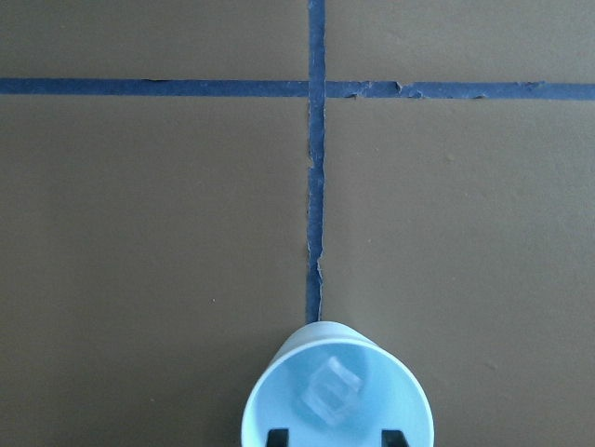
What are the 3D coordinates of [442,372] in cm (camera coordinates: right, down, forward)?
(8.5, 8.9, 25.4)

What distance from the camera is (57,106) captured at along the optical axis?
0.838 ft

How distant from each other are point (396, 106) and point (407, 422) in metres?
0.171

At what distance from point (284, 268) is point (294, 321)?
32 mm

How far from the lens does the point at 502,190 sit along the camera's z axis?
255 mm

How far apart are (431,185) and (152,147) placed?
16.7 cm

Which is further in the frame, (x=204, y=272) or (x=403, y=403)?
(x=204, y=272)

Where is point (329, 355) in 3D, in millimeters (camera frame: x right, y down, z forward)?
(18, 77, 248)

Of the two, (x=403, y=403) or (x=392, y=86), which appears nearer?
(x=403, y=403)

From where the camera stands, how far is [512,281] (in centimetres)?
25.5

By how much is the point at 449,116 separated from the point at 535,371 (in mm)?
159

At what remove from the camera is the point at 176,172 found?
255mm

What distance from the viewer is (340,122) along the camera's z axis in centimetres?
25.6

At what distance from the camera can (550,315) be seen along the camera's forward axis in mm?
255

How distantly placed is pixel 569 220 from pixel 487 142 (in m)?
0.067

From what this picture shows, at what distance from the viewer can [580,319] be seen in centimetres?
25.5

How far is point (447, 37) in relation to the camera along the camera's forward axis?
0.256 metres

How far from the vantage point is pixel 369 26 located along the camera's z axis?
0.841 feet

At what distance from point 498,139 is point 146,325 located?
23.6 centimetres

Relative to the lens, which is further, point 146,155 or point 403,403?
point 146,155

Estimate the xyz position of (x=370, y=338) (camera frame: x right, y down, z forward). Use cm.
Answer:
(4.2, 6.9, 25.5)
